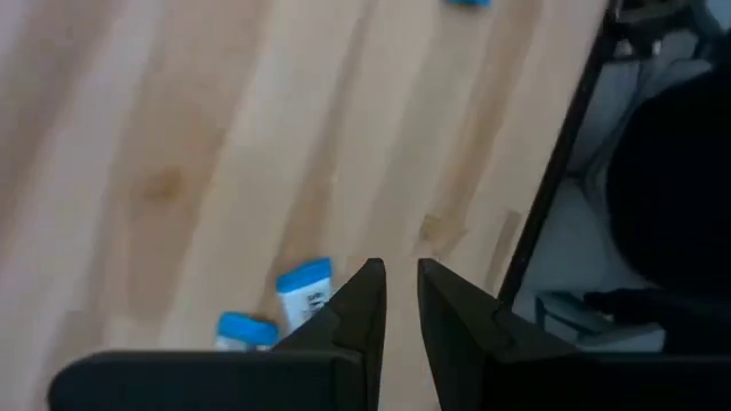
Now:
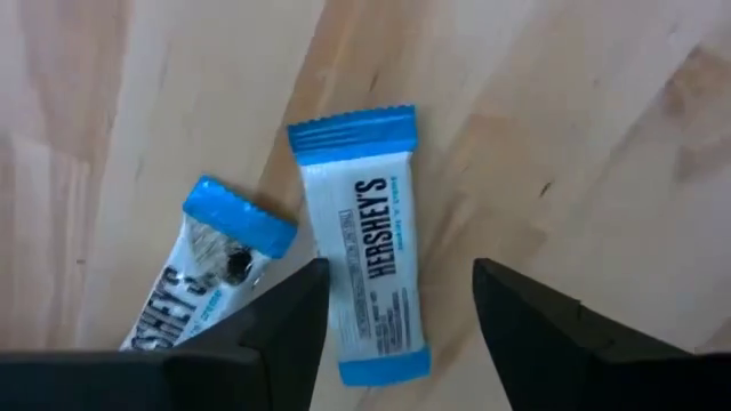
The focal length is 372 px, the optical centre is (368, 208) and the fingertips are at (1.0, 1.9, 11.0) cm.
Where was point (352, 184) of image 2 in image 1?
[306, 297]
